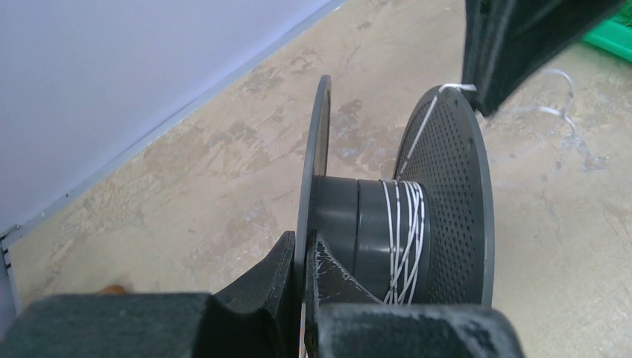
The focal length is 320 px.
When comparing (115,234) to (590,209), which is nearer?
(590,209)

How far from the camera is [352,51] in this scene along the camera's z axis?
1.731 feet

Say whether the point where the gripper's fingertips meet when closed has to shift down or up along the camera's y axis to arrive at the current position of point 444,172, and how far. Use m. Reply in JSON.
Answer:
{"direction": "up", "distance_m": 0.030}

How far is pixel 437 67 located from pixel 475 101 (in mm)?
367

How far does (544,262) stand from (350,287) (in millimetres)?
381

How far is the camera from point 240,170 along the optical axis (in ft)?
1.61

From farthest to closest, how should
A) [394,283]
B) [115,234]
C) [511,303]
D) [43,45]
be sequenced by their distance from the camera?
[115,234] > [43,45] > [511,303] > [394,283]

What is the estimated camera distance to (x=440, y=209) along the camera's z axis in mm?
156

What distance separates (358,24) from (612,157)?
411 mm

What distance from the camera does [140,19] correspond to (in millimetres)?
442

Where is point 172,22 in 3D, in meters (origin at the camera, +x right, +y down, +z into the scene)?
(-0.219, -0.236, 0.469)

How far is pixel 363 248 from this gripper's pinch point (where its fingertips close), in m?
0.04

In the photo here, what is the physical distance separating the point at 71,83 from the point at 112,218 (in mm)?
206

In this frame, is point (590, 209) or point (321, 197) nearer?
point (321, 197)

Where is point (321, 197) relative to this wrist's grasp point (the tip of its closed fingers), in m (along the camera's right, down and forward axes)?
(0.008, -0.017, 0.025)

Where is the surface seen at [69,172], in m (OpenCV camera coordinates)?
(-0.432, -0.016, 0.545)

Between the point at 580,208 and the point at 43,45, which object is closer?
the point at 580,208

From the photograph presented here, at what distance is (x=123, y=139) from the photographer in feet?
1.83

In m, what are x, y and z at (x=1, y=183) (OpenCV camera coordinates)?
(-0.497, 0.002, 0.493)

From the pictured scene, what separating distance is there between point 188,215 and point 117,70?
0.789 feet

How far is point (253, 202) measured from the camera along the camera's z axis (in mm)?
465

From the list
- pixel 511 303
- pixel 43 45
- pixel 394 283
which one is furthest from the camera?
pixel 43 45

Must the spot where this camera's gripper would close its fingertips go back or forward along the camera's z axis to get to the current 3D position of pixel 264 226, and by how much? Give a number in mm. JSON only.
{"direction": "forward", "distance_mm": 300}

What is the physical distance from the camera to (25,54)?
1.303ft

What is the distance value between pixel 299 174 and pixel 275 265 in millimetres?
371

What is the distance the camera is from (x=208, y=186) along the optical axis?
490 millimetres

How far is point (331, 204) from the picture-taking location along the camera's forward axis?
6.72 inches
